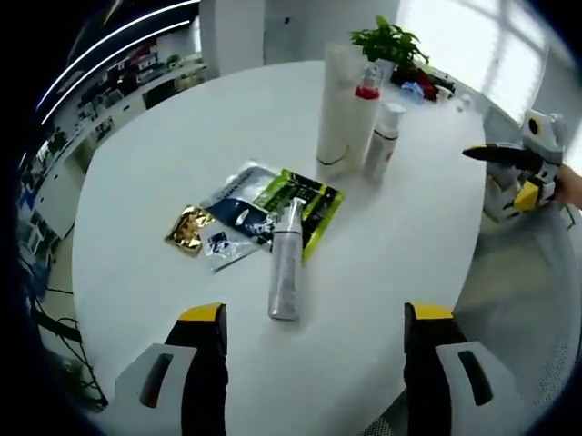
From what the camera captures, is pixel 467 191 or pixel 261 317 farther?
pixel 467 191

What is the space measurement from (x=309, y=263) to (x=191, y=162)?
278mm

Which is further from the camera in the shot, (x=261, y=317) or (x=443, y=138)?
(x=443, y=138)

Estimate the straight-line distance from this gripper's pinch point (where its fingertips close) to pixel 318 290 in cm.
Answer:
6.4

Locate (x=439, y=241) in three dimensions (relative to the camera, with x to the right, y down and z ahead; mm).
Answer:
(180, 24, 224)

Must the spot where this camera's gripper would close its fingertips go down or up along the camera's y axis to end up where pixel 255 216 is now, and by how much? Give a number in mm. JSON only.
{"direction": "up", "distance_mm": 59}

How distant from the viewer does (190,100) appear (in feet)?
1.635

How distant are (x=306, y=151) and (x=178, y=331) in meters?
0.305

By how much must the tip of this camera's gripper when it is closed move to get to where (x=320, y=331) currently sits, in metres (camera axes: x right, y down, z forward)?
(0.012, 0.051, 0.038)

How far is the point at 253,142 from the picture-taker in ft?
1.052

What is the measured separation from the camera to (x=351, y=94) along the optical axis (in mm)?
176

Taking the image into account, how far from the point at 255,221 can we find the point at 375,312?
167mm

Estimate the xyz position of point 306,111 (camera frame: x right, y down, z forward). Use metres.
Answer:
(-0.010, -0.270, 0.405)

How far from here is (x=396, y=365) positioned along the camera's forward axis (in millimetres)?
140

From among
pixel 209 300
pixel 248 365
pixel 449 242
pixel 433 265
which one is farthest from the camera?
pixel 449 242

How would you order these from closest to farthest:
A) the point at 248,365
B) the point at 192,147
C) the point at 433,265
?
the point at 248,365
the point at 433,265
the point at 192,147

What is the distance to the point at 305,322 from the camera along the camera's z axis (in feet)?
0.546

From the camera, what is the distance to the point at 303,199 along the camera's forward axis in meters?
0.246

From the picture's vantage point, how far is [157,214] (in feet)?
0.729

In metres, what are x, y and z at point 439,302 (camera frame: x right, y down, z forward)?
(0.153, 0.094, 0.177)

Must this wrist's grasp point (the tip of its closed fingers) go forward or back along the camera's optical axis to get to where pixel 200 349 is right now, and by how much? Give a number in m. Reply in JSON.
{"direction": "back", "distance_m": 0.065}

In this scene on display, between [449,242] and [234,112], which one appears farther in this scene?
[234,112]

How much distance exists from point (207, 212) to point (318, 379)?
9.12 inches

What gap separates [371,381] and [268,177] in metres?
0.282

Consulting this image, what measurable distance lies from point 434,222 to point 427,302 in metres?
0.122

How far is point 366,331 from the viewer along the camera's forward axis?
163mm

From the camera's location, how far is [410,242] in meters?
0.222
